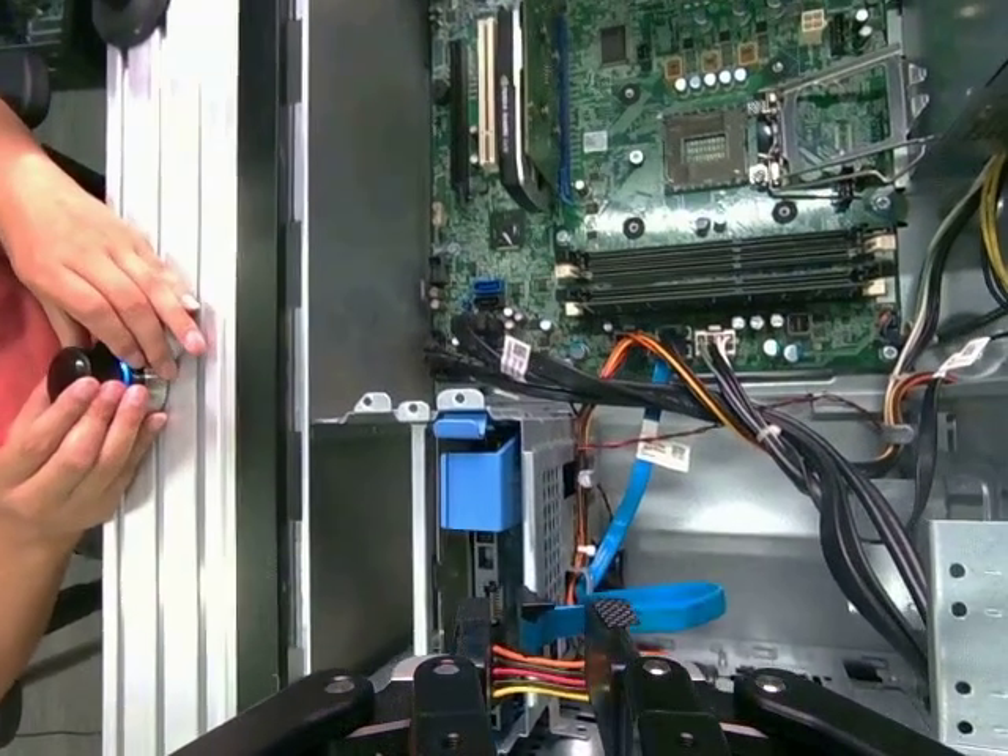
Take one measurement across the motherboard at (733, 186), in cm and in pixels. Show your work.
True size ≈ 24.8 cm
Edge pixels: (434, 181), (897, 189)
Size in pixels = sqrt((897 - 434)^2 + (189 - 181)^2) = 463 px
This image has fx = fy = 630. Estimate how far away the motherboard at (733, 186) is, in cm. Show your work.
Distance from the camera = focal length * true size / size in pixels = 630 * 24.8 / 463 = 33.7 cm
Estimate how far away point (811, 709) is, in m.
0.100
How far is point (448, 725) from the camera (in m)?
0.092
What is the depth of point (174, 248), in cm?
47.3
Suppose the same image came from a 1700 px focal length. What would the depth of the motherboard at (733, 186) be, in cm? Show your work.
Distance from the camera = focal length * true size / size in pixels = 1700 * 24.8 / 463 = 91.1 cm
